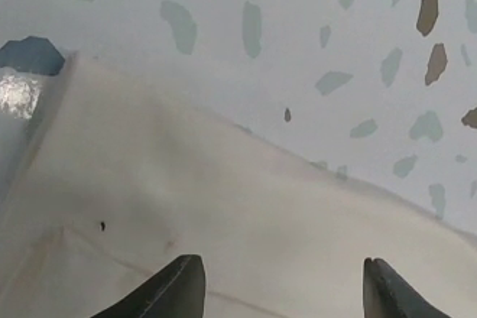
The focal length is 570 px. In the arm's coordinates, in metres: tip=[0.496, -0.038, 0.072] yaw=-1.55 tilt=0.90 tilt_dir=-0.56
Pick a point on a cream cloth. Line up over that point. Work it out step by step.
Cream cloth: at (132, 181)
Going straight down, the gripper lands at: (189, 226)
Error right in the picture ≈ -0.020 m
Error up in the picture ≈ 0.018 m
Picture right, in the arm's axes = (cos(yaw), sin(yaw)) = (cos(-1.55), sin(-1.55)) = (0.021, -1.000)
Picture up, in the arm's axes = (-sin(yaw), cos(yaw)) = (1.000, 0.021)
Move = error right * picture right + error up * picture up = -0.020 * (0.021, -1.000) + 0.018 * (1.000, 0.021) = (0.018, 0.020) m
Target = tip + move = (0.496, -0.038) + (0.018, 0.020) = (0.514, -0.018) m
Length of the move = sqrt(0.018^2 + 0.020^2) = 0.027 m
Lined up already (within 0.02 m)? 0.027 >= 0.02, so no
